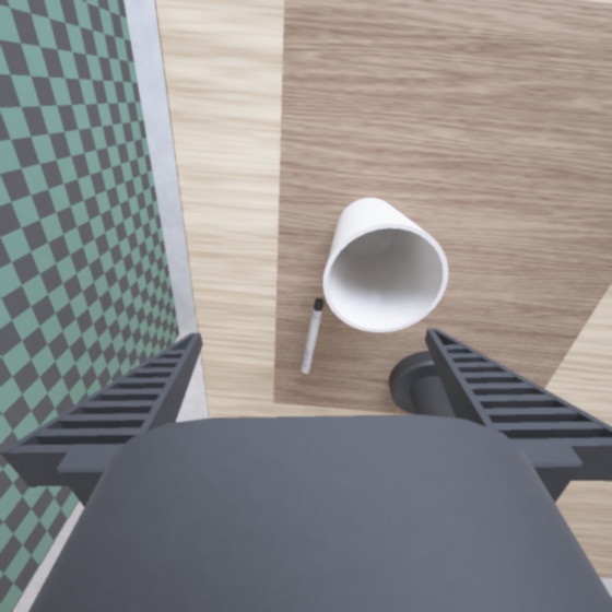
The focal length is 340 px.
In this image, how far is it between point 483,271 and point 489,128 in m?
0.13

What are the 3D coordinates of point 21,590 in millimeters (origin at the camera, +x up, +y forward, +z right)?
(-502, 592, -502)

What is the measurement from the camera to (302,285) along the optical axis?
345 millimetres

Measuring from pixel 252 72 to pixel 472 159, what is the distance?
18.6cm

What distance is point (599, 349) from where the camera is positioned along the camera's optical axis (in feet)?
1.22

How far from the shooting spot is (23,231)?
536mm

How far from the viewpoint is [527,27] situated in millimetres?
230

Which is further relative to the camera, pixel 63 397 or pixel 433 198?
pixel 63 397

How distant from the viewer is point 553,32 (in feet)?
0.76

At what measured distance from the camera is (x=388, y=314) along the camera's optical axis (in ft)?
0.83

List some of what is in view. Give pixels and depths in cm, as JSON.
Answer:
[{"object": "cup", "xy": [383, 269], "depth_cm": 29.7}, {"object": "pencil", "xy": [312, 336], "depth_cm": 36.7}]

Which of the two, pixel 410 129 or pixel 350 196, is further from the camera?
pixel 350 196

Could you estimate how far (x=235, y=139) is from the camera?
0.28 m

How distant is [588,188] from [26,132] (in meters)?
0.74

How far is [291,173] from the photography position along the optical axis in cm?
28.7

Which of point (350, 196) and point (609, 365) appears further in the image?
point (609, 365)

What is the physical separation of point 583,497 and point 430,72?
0.64 meters

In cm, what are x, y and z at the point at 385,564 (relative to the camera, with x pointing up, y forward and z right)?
(-2.9, 3.7, 0.9)
